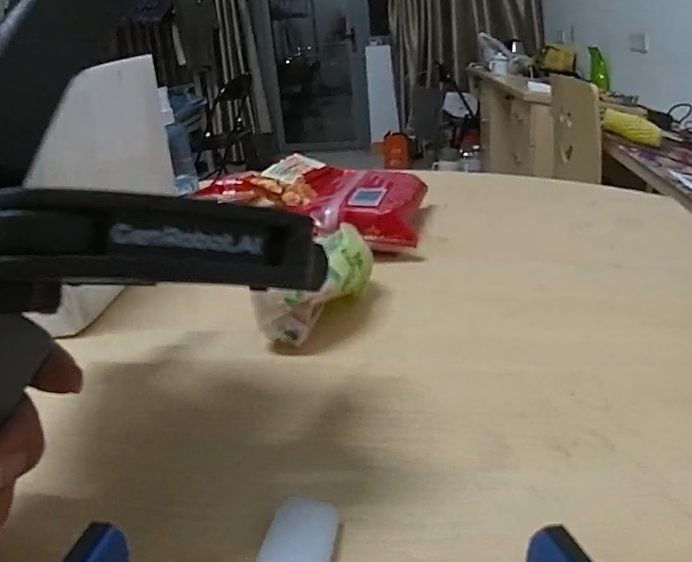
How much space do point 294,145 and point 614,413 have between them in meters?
3.907

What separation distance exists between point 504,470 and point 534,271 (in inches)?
6.87

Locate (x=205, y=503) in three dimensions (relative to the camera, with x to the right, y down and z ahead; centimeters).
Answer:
(-5.2, 8.1, 16.0)

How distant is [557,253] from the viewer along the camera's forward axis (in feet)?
1.097

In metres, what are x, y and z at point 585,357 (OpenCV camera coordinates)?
(0.123, 0.034, 0.226)

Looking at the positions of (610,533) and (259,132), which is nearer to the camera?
(610,533)

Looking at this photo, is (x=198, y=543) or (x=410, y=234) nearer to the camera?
(x=198, y=543)

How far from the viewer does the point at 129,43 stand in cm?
337.7

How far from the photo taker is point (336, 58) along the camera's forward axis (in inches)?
138.65

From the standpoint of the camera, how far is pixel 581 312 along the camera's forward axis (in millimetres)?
264

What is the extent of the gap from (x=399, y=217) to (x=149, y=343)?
0.178 m

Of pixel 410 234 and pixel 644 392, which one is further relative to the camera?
pixel 410 234

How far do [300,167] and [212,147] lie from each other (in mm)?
2681

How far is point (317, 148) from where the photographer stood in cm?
385.6

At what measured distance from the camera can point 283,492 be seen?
16.3 centimetres

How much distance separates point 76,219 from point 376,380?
15.9 centimetres

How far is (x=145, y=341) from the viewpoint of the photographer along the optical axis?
261mm

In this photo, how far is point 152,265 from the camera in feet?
0.325

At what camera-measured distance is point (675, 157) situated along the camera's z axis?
697 millimetres

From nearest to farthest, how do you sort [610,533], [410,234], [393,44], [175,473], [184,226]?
[184,226], [610,533], [175,473], [410,234], [393,44]

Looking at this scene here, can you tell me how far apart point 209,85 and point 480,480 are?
383.5 centimetres

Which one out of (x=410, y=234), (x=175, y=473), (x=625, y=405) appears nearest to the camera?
(x=175, y=473)

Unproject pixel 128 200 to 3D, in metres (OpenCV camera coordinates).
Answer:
(-0.045, -0.019, 0.094)
